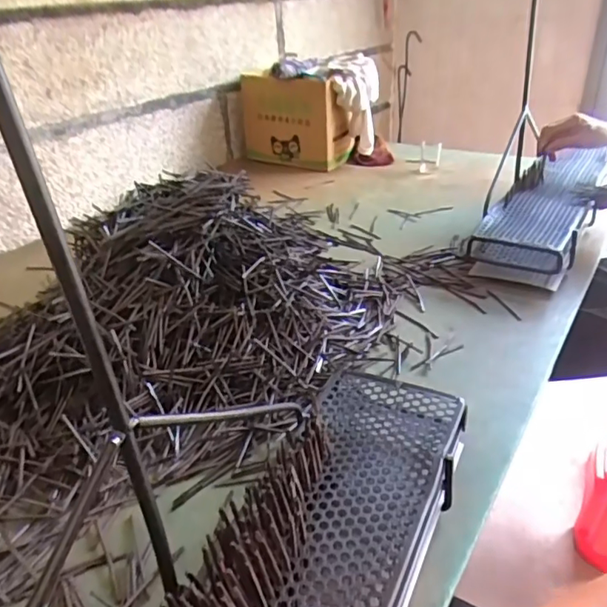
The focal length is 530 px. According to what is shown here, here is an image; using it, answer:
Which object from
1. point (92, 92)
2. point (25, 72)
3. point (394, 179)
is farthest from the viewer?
point (394, 179)

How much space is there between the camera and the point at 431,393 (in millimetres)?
557

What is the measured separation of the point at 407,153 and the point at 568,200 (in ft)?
2.403

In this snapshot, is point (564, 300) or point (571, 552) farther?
point (571, 552)

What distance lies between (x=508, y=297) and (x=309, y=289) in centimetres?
35.3

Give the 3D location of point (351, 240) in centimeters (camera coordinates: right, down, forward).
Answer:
(10.3, -13.3, 113.1)

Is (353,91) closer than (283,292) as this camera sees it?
No

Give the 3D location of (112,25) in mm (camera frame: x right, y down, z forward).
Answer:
(-447, -652, 1253)

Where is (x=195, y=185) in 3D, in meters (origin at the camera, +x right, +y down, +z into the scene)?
(-0.171, -0.187, 0.847)

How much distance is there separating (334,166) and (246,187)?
70.3cm

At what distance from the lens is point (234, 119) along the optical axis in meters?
1.654

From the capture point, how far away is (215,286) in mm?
765

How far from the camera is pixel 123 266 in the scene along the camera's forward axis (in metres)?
0.752

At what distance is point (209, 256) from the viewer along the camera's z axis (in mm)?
760

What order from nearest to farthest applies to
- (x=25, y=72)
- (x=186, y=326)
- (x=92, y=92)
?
(x=186, y=326) < (x=25, y=72) < (x=92, y=92)

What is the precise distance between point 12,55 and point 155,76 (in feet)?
1.298

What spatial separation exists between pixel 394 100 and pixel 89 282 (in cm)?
207.7

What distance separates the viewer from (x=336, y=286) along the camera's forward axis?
88.9cm

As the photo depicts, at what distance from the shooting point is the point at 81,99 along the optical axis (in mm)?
1257

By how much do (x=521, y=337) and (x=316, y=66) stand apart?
1.035 meters

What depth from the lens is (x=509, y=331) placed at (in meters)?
0.811

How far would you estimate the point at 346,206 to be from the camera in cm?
131.9

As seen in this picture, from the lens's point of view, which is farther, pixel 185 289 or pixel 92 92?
pixel 92 92
